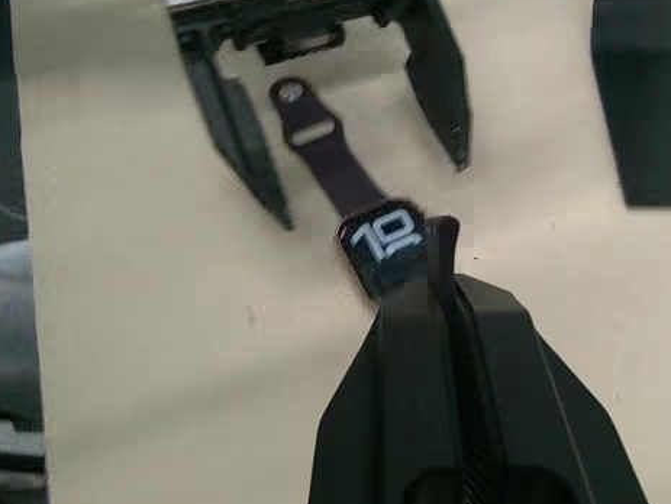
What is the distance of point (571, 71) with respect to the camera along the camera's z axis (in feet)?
0.862

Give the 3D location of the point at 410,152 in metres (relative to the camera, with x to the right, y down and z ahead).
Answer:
(0.033, -0.043, 0.241)

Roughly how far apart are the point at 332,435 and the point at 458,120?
17.2 cm

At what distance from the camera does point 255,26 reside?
213mm

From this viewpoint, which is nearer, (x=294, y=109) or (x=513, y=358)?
(x=513, y=358)

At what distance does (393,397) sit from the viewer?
0.210 feet

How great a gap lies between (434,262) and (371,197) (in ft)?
0.476

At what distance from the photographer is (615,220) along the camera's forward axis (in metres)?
0.218

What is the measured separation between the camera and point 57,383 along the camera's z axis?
0.204 metres

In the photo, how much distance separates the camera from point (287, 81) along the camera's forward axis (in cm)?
26.2

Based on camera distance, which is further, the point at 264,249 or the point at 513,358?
the point at 264,249

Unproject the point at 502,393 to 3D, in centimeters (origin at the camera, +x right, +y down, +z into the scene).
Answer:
(1.9, 1.6, 6.3)

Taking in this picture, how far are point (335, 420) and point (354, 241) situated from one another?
0.469 ft

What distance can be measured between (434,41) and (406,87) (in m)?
0.042

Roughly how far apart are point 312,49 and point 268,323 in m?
0.123

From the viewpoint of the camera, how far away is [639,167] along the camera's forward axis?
22.7cm

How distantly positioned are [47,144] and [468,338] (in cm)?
25.2

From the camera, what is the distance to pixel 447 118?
8.69 inches

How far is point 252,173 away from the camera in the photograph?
0.670 ft

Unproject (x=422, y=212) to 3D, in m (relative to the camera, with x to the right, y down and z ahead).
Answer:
(0.034, -0.015, 0.214)

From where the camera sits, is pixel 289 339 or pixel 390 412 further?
pixel 289 339
